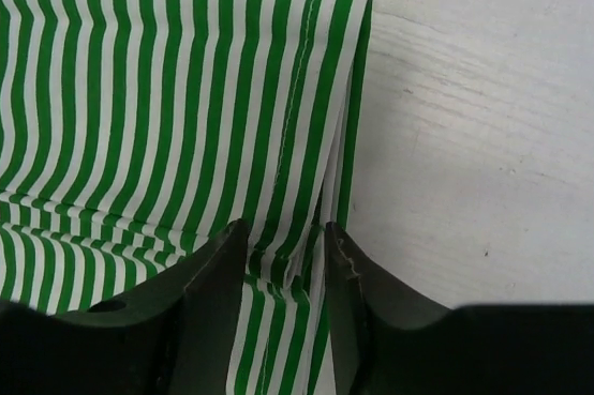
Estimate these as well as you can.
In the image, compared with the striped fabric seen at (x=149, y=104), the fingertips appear lower.
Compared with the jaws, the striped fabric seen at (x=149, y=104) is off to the left.
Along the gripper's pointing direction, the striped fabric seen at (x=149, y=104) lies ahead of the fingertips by 1.7 in.
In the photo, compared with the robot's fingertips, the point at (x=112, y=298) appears lower.
